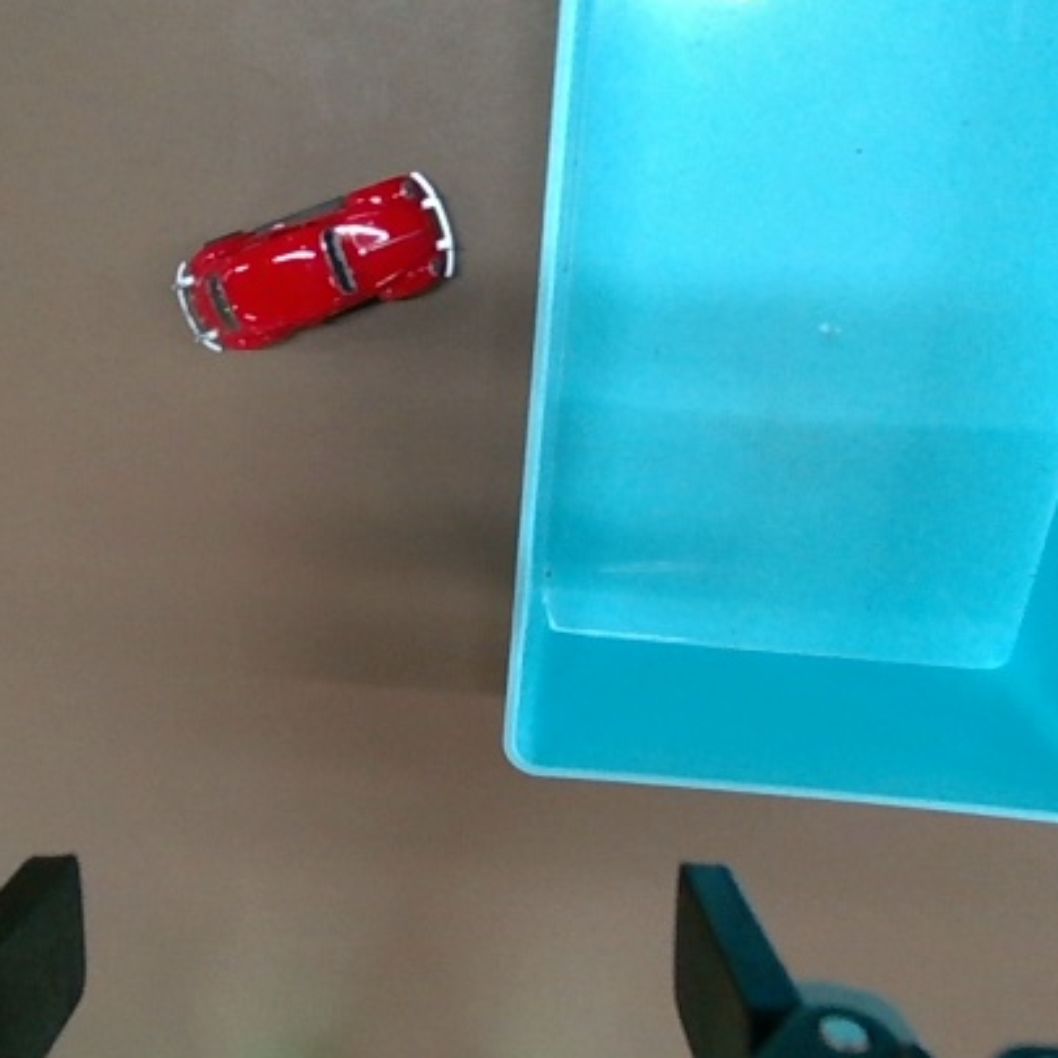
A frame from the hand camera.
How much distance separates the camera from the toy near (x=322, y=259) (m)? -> 0.398 meters
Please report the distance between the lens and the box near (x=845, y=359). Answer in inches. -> 16.5 inches
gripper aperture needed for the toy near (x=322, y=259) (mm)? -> 40 millimeters
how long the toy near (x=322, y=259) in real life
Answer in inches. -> 4.5 inches
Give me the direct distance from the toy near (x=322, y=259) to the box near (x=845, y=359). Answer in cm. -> 21.9 centimeters
